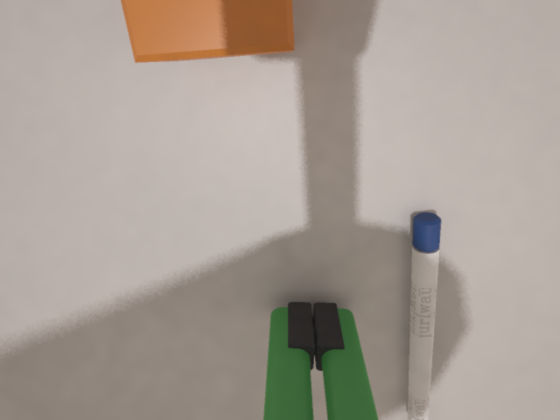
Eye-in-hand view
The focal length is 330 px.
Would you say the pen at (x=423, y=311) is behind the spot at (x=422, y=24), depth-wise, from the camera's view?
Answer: Yes
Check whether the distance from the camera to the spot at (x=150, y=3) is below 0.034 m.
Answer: No
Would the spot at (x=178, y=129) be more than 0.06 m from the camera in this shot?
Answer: Yes
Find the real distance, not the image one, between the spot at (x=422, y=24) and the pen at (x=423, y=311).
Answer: 0.092 m
